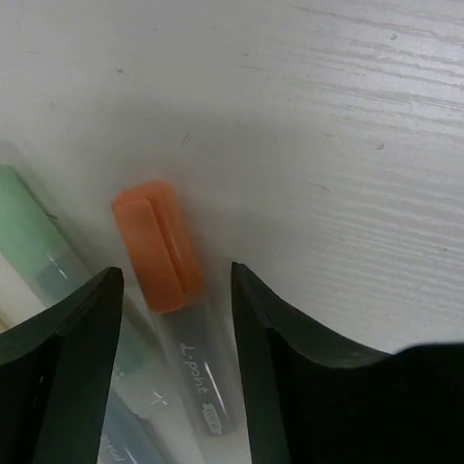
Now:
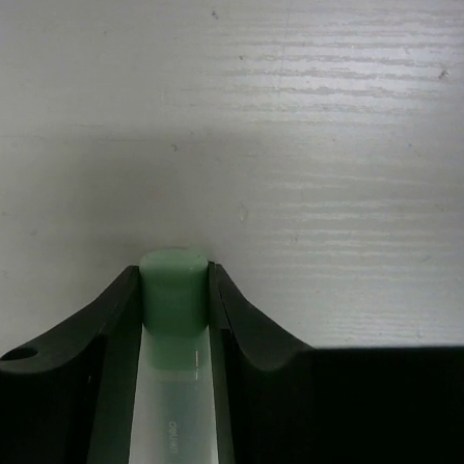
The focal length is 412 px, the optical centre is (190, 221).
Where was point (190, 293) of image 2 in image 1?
moved
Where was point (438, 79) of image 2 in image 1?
out of view
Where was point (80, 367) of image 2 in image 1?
on the gripper
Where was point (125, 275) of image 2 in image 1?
on the gripper
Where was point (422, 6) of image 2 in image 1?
out of view
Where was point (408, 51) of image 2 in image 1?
out of view
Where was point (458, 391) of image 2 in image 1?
on the gripper
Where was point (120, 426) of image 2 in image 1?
on the gripper
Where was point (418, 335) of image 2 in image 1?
out of view
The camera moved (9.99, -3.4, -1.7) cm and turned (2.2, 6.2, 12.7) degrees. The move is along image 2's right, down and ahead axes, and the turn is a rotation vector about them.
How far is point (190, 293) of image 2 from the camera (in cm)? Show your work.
In image 1: it moved, so can't triangulate
Estimated depth ≈ 13.9 cm
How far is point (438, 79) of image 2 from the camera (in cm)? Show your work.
In image 1: out of view, so can't triangulate
Estimated depth ≈ 13.1 cm
